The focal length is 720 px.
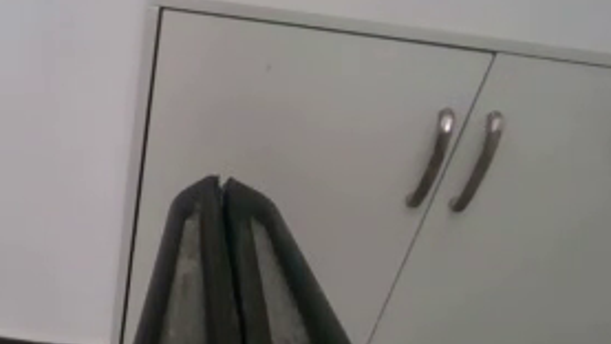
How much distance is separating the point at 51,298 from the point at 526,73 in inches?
28.06

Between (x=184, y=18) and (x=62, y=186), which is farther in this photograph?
(x=62, y=186)

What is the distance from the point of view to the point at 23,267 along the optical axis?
0.94 m

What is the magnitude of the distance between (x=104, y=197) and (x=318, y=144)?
1.402ft

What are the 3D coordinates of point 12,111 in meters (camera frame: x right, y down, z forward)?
(-0.343, -0.073, 0.810)

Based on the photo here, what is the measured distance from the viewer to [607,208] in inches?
25.18

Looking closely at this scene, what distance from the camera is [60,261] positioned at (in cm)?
94.8

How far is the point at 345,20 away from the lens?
1.663ft

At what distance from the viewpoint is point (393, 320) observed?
2.267ft

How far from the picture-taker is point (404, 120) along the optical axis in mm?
562

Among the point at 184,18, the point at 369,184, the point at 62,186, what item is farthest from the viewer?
the point at 62,186

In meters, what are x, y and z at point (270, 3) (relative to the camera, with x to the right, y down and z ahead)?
(-0.026, -0.111, 0.495)

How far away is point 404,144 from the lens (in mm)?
574

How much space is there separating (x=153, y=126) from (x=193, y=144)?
34 mm

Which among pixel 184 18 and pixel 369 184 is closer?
pixel 184 18

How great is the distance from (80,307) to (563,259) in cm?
64.7

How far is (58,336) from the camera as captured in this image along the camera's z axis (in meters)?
1.03

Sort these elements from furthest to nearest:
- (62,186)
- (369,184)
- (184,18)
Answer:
(62,186)
(369,184)
(184,18)

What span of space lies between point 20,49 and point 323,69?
412mm

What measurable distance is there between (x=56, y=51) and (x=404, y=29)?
0.43 meters

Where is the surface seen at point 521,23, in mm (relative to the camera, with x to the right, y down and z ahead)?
(150, -105, 570)

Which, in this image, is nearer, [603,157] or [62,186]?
[603,157]

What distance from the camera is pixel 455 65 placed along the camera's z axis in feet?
1.78
